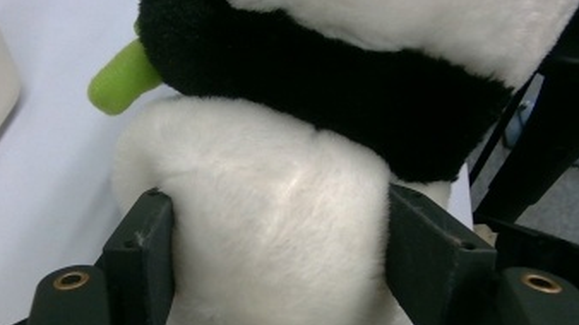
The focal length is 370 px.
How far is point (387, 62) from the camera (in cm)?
10.5
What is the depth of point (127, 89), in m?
0.13
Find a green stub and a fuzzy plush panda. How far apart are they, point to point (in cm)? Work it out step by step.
Green stub: pixel (129, 77), depth ≈ 12.5 cm
Fuzzy plush panda: pixel (346, 79), depth ≈ 10.9 cm
Offset in the image plane ≈ 6.9 cm
Depth offset = 12.5 - 10.9 = 1.6 cm
Distance = √(offset in the image plane² + depth offset²) = √(6.9² + 1.6²) = 7.1 cm
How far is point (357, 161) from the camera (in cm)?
9.4
